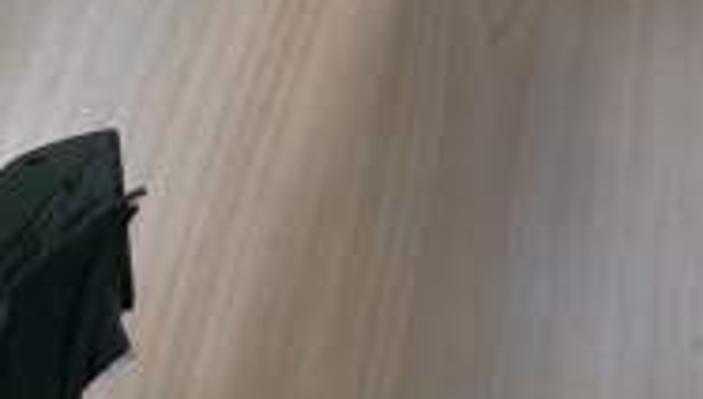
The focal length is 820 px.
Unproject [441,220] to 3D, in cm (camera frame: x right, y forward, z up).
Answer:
(2.2, 19.8, -0.5)

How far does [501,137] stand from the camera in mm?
209

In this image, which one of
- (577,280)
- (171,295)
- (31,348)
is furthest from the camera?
(577,280)

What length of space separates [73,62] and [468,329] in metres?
0.112

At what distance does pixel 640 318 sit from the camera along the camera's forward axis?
20.0cm

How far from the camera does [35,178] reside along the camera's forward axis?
8.5 cm

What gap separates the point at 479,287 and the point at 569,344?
0.083ft

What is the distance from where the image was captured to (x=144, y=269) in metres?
0.180

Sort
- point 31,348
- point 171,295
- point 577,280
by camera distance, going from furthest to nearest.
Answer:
point 577,280 > point 171,295 > point 31,348

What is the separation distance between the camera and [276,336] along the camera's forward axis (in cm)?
18.1

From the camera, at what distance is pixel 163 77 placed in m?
0.196

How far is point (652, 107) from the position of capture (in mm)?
222

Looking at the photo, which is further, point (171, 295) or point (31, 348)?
point (171, 295)

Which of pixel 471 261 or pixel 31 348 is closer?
pixel 31 348

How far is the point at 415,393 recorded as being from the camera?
0.183 metres

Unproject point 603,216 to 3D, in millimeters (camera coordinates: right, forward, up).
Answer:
(64, 207, -4)

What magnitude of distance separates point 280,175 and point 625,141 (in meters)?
0.094

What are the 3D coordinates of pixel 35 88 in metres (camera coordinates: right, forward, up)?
(-0.073, 0.189, 0.026)

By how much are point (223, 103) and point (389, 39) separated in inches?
1.86

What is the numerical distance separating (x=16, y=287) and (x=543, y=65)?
175 millimetres

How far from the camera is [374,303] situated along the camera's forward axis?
18.8 centimetres
